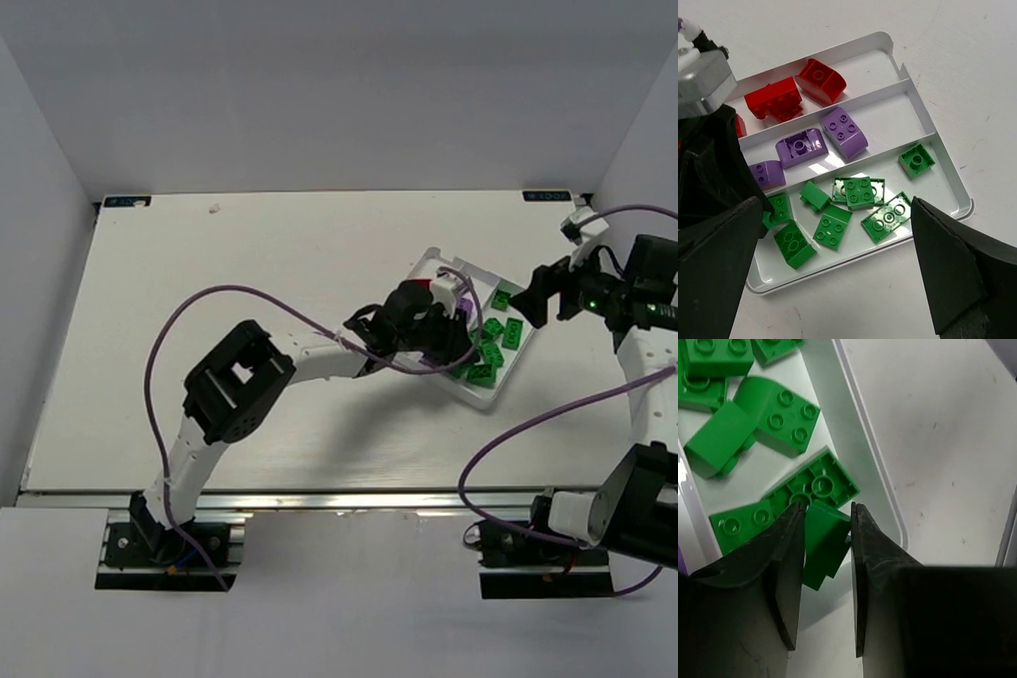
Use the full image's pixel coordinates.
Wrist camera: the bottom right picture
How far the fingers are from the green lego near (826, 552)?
0.7 inches
